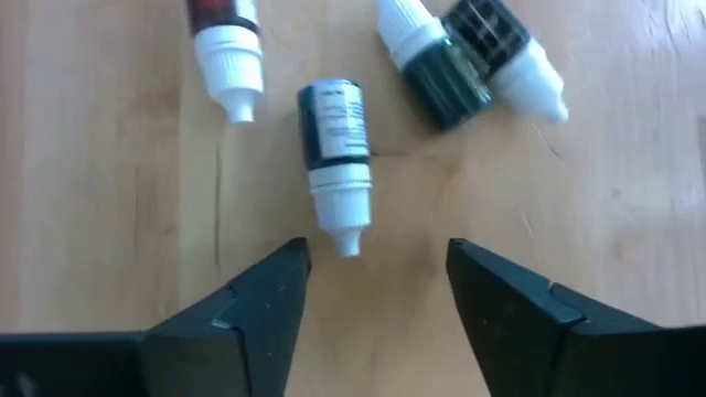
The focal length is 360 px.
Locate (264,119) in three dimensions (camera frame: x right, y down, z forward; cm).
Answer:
(-2.7, -2.4, 11.1)

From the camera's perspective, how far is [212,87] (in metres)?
0.09

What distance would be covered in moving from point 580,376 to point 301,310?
0.215ft

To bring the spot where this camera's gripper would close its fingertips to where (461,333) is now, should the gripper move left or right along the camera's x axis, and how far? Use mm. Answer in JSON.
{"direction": "right", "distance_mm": 24}

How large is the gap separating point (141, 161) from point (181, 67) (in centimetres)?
3.1

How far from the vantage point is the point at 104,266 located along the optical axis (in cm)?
10.1

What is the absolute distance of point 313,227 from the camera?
0.11 m

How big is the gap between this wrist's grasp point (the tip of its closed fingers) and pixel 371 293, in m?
0.01

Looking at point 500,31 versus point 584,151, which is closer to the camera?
point 500,31

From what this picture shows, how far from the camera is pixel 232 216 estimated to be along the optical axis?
109mm

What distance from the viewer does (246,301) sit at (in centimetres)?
6.8

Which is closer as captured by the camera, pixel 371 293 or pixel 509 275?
pixel 509 275

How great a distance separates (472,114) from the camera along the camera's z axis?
0.10m

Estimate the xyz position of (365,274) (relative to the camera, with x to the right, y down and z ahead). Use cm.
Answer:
(0.4, 2.4, 11.1)

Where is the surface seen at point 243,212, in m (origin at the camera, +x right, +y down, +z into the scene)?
(-0.033, 0.004, 0.109)

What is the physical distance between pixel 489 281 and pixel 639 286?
7.6cm

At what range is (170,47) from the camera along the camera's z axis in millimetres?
110

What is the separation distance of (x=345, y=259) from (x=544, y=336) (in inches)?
2.35

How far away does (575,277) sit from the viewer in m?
0.12

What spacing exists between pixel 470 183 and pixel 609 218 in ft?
0.16

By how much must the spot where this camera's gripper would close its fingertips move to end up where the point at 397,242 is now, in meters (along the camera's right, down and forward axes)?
(0.004, -0.005, 0.004)

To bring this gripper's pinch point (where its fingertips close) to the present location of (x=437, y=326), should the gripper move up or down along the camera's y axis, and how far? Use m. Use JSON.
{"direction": "down", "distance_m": 0.022}

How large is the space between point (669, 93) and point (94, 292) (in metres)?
0.20

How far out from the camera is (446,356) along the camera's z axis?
0.11 m

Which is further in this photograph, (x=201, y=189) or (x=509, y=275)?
(x=201, y=189)
